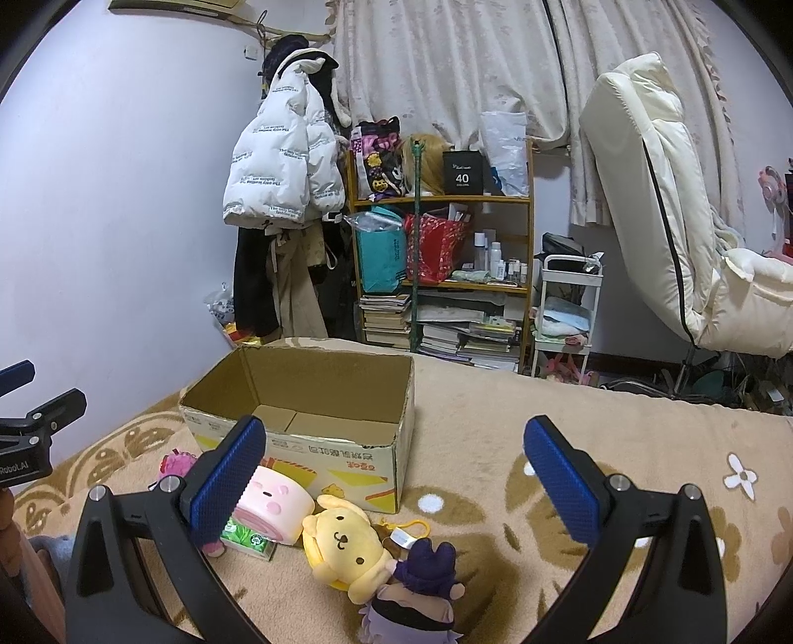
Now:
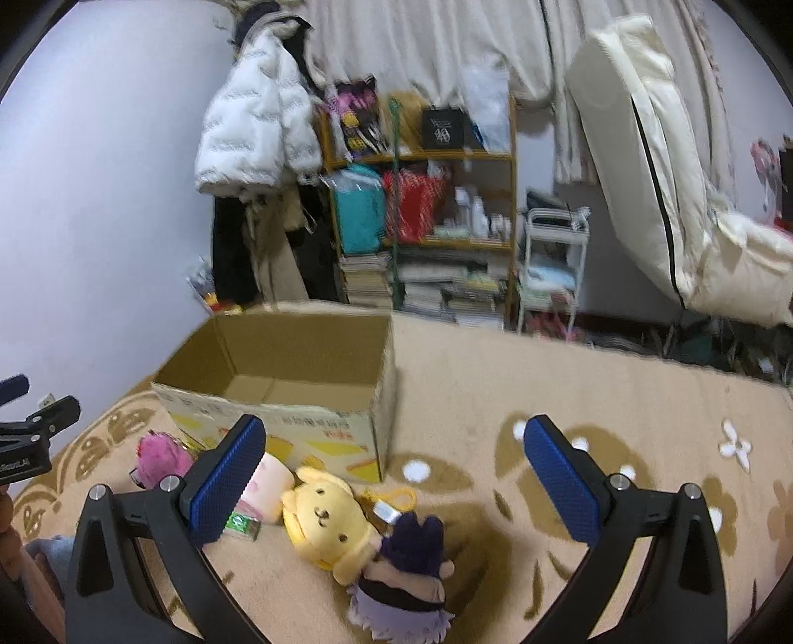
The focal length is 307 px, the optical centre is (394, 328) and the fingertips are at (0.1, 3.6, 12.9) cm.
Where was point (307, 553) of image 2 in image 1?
[323, 573]
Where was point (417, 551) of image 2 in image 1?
[430, 574]
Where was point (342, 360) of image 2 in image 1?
[365, 397]
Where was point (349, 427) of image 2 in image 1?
[372, 459]
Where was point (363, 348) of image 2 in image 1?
[385, 385]
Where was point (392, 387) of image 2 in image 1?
[411, 424]
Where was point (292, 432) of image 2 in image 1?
[316, 461]
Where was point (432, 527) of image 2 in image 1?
[445, 553]
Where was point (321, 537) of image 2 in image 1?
[339, 559]
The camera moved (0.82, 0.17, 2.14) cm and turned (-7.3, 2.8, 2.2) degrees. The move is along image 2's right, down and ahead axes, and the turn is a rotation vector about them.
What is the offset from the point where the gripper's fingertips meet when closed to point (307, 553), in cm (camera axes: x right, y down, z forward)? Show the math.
In image 1: (323, 573)
Lens distortion: too large to triangulate
Depth ~ 18.0 cm
Right of the camera ~ -6.7 cm
Down from the camera ~ 17.1 cm
Offset = (right, down, depth) - fingertips = (-6.7, 17.1, 18.0) - (0.1, 3.6, 12.9) = (-6.8, 13.5, 5.1) cm
If I closed now, would that point be between the fingertips? no
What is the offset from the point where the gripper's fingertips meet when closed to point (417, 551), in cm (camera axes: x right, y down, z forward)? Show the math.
In image 1: (430, 574)
Lens distortion: too large to triangulate
Depth ~ 16.7 cm
Right of the camera ~ 1.5 cm
Down from the camera ~ 15.1 cm
Offset = (right, down, depth) - fingertips = (1.5, 15.1, 16.7) - (0.1, 3.6, 12.9) = (1.4, 11.5, 3.8) cm
If I closed now, would that point be between the fingertips? no
